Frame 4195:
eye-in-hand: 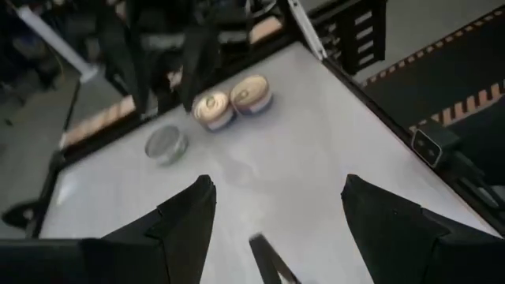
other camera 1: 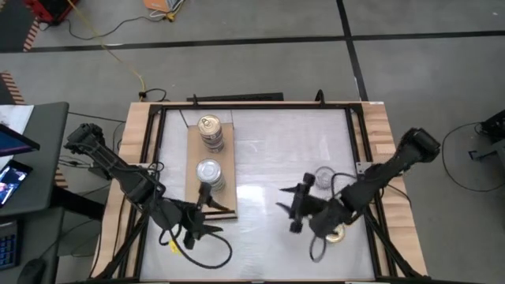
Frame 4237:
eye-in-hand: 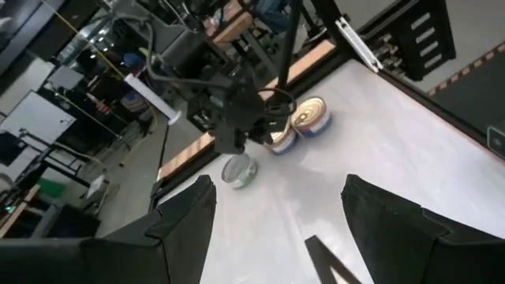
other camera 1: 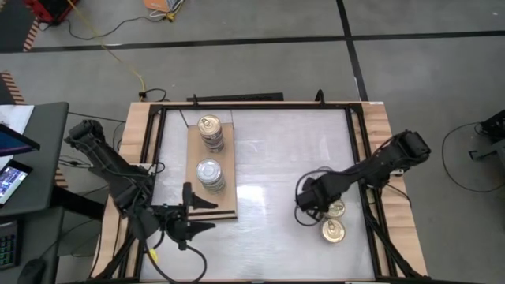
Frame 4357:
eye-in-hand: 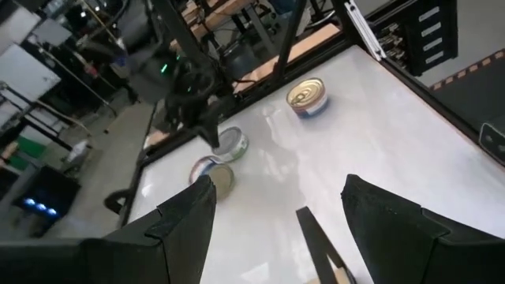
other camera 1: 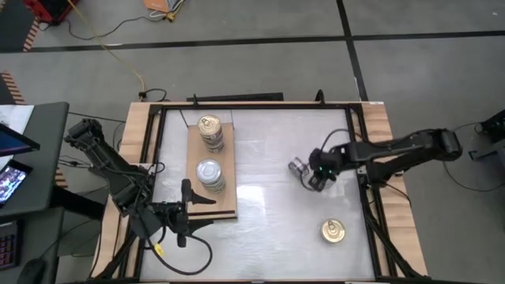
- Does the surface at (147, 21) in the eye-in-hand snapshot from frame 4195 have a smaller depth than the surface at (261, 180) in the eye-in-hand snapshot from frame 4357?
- yes
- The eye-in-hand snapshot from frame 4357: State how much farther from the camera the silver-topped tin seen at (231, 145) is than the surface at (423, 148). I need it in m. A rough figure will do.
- approx. 0.21 m
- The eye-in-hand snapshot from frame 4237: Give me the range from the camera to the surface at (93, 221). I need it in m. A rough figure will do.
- approx. 3.34 m
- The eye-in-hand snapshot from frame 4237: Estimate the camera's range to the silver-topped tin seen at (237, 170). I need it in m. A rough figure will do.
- approx. 0.61 m
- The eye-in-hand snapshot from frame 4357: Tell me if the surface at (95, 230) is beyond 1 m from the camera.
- yes
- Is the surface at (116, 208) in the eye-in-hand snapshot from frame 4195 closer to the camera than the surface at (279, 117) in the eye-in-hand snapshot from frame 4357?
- yes
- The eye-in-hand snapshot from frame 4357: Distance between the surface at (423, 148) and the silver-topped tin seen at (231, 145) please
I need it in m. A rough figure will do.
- approx. 0.37 m
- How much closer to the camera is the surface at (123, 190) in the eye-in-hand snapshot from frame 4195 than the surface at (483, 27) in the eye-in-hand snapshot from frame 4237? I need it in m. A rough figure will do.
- 0.93 m
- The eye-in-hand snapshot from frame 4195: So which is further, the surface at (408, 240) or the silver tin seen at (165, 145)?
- the silver tin seen at (165, 145)
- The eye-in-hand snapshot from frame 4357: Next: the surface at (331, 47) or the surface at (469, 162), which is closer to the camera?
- the surface at (469, 162)
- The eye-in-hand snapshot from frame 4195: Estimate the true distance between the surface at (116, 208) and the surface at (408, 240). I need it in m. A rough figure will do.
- approx. 0.57 m
